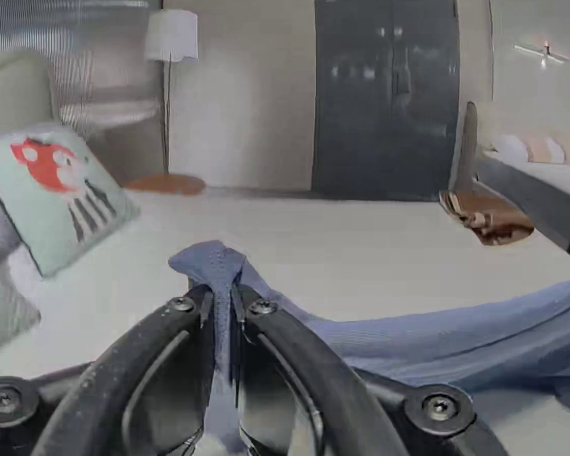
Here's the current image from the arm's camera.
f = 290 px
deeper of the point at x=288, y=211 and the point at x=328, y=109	The point at x=328, y=109
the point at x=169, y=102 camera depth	2.3 meters
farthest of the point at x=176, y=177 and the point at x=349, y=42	The point at x=349, y=42
